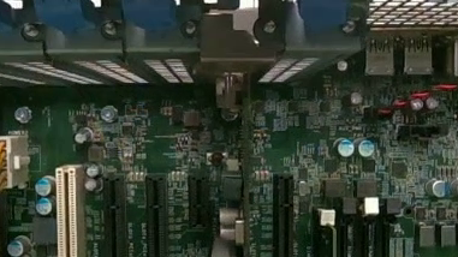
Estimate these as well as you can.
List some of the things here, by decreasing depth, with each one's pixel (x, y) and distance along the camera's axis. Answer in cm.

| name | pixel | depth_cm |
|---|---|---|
| cylindrical capacitor | [344, 147] | 22.7 |
| cylindrical capacitor | [43, 207] | 22.6 |
| cylindrical capacitor | [434, 187] | 22.6 |
| cylindrical capacitor | [46, 185] | 22.6 |
| cylindrical capacitor | [85, 135] | 22.6 |

